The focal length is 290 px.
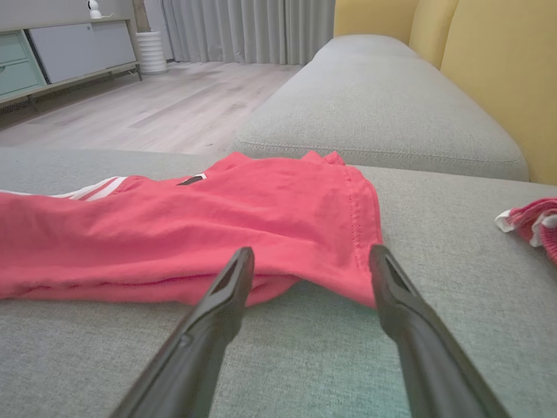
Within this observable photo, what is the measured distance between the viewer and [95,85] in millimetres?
2739

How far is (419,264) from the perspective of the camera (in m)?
0.18

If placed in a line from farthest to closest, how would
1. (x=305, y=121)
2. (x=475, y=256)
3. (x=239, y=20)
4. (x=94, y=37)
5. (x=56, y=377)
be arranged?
1. (x=239, y=20)
2. (x=94, y=37)
3. (x=305, y=121)
4. (x=475, y=256)
5. (x=56, y=377)

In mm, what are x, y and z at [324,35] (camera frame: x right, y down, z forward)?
(505, -1882, 3186)

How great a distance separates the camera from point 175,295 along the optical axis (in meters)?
0.17

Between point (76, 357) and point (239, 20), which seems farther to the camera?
point (239, 20)

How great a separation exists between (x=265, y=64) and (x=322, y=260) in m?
3.74

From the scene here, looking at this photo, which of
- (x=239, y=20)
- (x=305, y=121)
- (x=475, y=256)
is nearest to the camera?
(x=475, y=256)

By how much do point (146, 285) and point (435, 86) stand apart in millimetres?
821

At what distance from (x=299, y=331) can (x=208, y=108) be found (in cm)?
197.8

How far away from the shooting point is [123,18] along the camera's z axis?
8.279ft

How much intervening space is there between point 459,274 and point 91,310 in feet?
0.75

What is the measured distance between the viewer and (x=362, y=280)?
0.15 metres

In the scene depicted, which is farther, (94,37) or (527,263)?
(94,37)

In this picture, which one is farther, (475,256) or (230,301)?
(475,256)

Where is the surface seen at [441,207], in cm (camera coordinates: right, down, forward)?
(14.7, -0.2, 24.6)

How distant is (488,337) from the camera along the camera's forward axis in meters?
0.14

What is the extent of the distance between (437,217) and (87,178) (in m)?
0.35

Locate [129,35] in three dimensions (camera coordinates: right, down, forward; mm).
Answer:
(-1262, -1473, 2633)

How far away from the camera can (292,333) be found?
0.488 feet

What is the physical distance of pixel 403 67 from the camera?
3.113ft

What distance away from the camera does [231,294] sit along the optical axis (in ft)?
0.28

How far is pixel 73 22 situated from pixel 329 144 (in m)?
2.49
